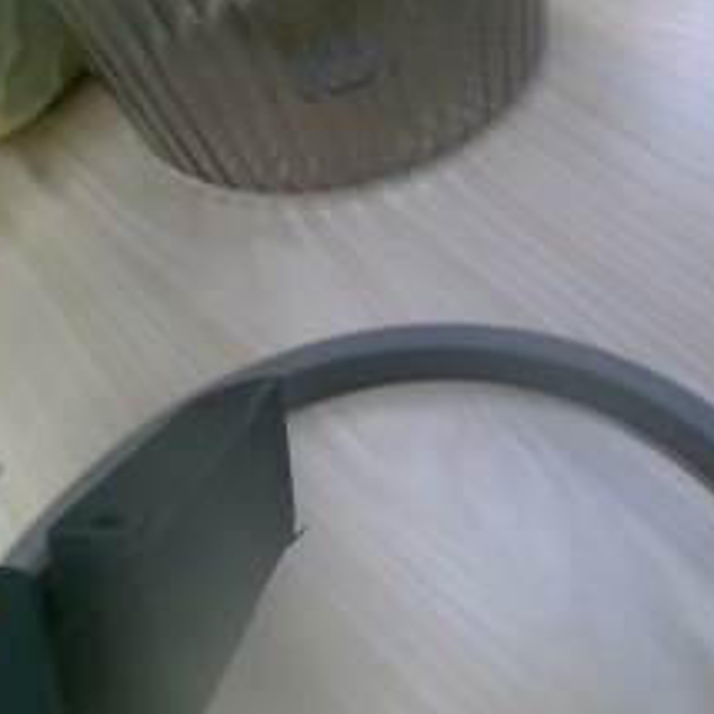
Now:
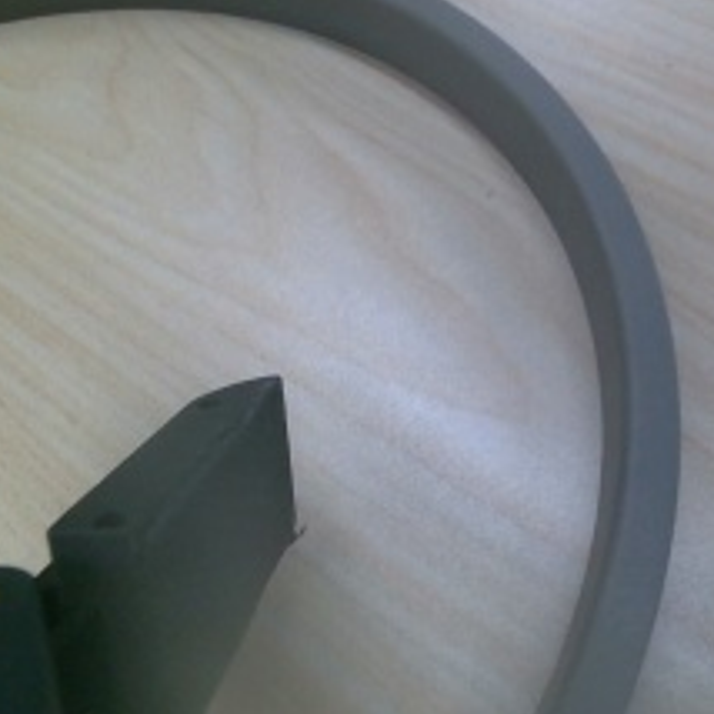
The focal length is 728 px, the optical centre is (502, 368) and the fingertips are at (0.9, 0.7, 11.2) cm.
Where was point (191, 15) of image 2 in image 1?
[514, 391]
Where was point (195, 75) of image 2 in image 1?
[521, 455]
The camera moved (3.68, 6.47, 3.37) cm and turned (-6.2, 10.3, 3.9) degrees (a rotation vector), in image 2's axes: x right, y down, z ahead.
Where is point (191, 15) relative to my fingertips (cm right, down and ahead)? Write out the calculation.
Match in image 1: (514, 391)
Lens distortion: small
With the camera's turn undone = (514, 391) rotated by (6.2, -10.3, -3.9) degrees = (381, 315)
Shift in y = 315 - 15 = 300 px
Pixels from centre = 315 - 368 = -53 px
Depth = (focal length × move down - pixels from centre × move ahead) / shift = (728 × 6.47 - (-53) × 3.37) / 300 = (4710.16 - (-178.61)) / 300 = 4888.77 / 300 = 16.3 cm
Right of the camera = (x - centre x) × depth / focal length = (191 - 502) × 16.3 / 728 = -7.0 cm
Down from the camera = (y - centre y) × depth / focal length = (15 - 368) × 16.3 / 728 = -7.9 cm
Offset = (right, down, depth) - fingertips = (-7.0, -7.9, 16.3) - (0.9, 0.7, 11.2) = (-7.9, -8.6, 5.1) cm
Is that point where the fingertips would close? no
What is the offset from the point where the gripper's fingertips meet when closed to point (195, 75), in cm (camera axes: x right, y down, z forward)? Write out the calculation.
Match in image 1: (521, 455)
Lens distortion: small
With the camera's turn undone = (521, 455) rotated by (6.2, -10.3, -3.9) degrees = (393, 379)
Shift in y = 379 - 75 = 304 px
Pixels from centre = 379 - 368 = 11 px
Depth = (focal length × move down - pixels from centre × move ahead) / shift = (728 × 6.47 - 11 × 3.37) / 304 = (4710.16 - 37.07) / 304 = 4673.09 / 304 = 15.4 cm
Right of the camera = (x - centre x) × depth / focal length = (195 - 502) × 15.4 / 728 = -6.5 cm
Down from the camera = (y - centre y) × depth / focal length = (75 - 368) × 15.4 / 728 = -6.2 cm
Offset = (right, down, depth) - fingertips = (-6.5, -6.2, 15.4) - (0.9, 0.7, 11.2) = (-7.4, -6.9, 4.2) cm
Is that point where the fingertips would close? no
